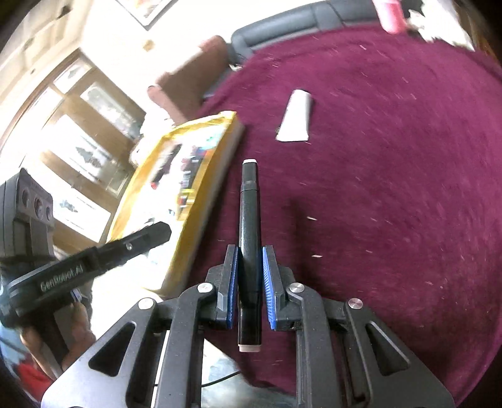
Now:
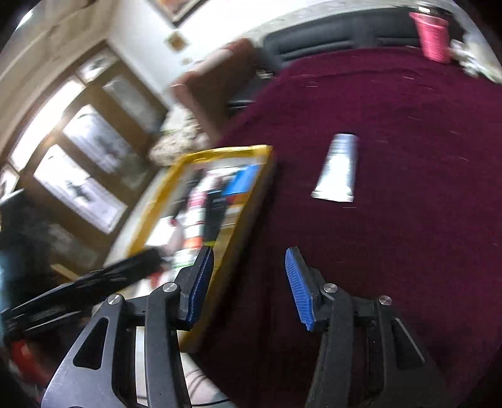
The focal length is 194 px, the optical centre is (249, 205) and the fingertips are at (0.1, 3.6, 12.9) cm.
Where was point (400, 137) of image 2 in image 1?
[352, 90]
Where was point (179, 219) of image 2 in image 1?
[161, 182]
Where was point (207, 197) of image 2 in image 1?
[183, 163]
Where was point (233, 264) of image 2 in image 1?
[210, 207]
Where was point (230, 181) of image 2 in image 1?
[202, 147]
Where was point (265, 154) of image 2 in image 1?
[231, 118]
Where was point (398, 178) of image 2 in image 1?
[348, 118]
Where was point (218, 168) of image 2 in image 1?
[192, 139]
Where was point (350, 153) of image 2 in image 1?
[306, 105]
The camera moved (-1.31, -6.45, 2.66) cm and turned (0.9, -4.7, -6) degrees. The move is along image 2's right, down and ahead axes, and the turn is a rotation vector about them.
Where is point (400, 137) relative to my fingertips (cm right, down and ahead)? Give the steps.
Match in image 1: (352, 90)
Lens distortion: too large to triangulate
Depth by eye ≈ 19.1 cm
Right of the camera ≈ 20.7 cm
Down from the camera ≈ -9.2 cm
From the fingertips = (right, down, depth) − fingertips = (20.7, -9.2, 19.1) − (0.1, 3.6, 12.9) = (20.6, -12.8, 6.2) cm
Is that point where the fingertips would close? no
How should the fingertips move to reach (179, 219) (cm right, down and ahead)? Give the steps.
Match in image 1: (161, 182)
Lens distortion: too large to triangulate
Depth by eye ≈ 27.9 cm
Right of the camera ≈ -10.5 cm
Down from the camera ≈ 2.2 cm
From the fingertips = (right, down, depth) − fingertips = (-10.5, 2.2, 27.9) − (0.1, 3.6, 12.9) = (-10.6, -1.4, 15.0) cm
Is that point where the fingertips would close? no
